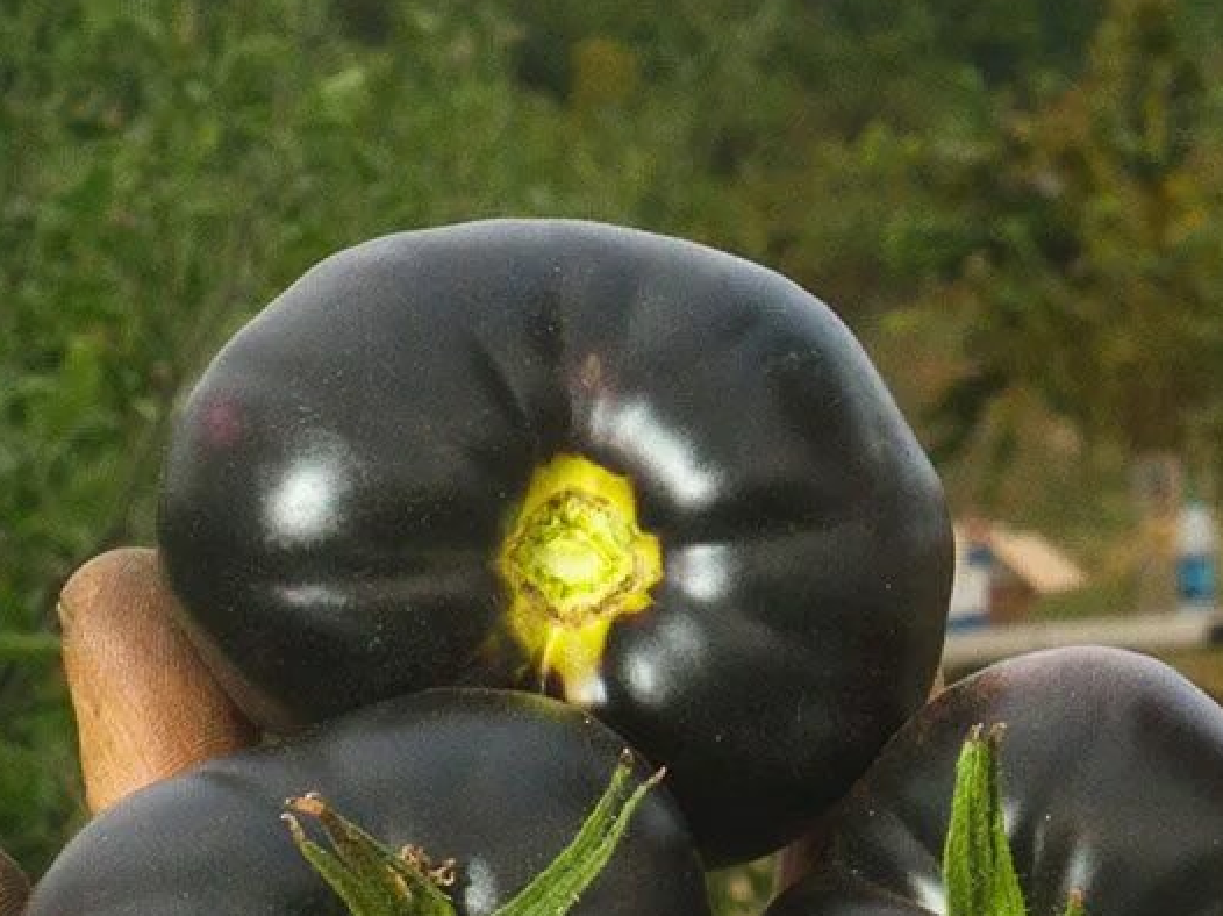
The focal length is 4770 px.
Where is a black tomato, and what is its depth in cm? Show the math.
Position in the image: (570, 507)
Opposite edges: (180, 417), (940, 598)
Size in the image = sqrt((940 - 180)^2 + (598 - 417)^2) = 781 px
True size: about 8.2 cm
Distance from the camera = focal length * true size / size in the image = 4770 * 8.2 / 781 = 50.1 cm
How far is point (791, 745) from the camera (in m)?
0.502
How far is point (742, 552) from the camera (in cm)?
49.9
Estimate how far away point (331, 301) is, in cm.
50.6
